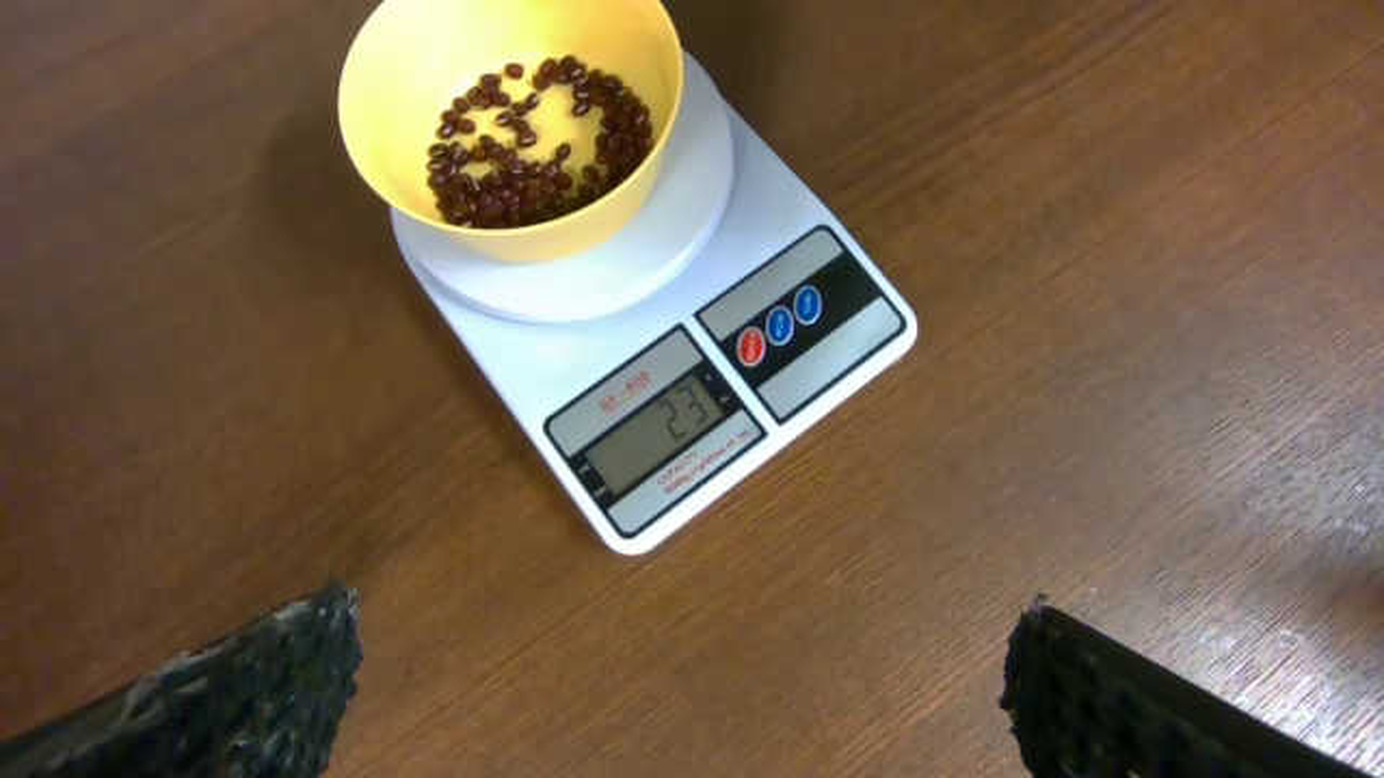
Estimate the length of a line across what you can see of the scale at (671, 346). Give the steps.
Actual size ≈ 15.2 cm
Opposite edges: (501, 397), (795, 176)
Size in the image = √((795 − 501)² + (397 − 176)²) = 368 px
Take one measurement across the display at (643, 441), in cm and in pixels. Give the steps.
Actual size ≈ 5.1 cm
Opposite edges: (601, 474), (708, 393)
Size in the image = √((708 − 601)² + (474 − 393)²) = 134 px
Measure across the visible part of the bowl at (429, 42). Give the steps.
Actual size ≈ 11.3 cm
Opposite edges: (342, 130), (669, 130)
Size in the image = 669 − 342 = 327 px
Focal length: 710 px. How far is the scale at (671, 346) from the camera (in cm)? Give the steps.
Distance from the camera = focal length × actual size / size in the image = 710 × 15.2 / 368 = 29.3 cm
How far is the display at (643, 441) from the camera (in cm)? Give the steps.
Distance from the camera = focal length × actual size / size in the image = 710 × 5.1 / 134 = 27.0 cm
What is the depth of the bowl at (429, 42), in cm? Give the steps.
Distance from the camera = focal length × actual size / size in the image = 710 × 11.3 / 327 = 24.5 cm
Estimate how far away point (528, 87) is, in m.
0.290
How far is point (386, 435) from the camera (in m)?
0.293
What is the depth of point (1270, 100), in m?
0.328
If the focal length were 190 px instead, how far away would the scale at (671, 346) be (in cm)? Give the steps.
Distance from the camera = focal length × actual size / size in the image = 190 × 15.2 / 368 = 7.8 cm
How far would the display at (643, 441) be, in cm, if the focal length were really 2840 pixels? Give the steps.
Distance from the camera = focal length × actual size / size in the image = 2840 × 5.1 / 134 = 108.1 cm
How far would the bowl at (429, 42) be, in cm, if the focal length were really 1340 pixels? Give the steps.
Distance from the camera = focal length × actual size / size in the image = 1340 × 11.3 / 327 = 46.3 cm
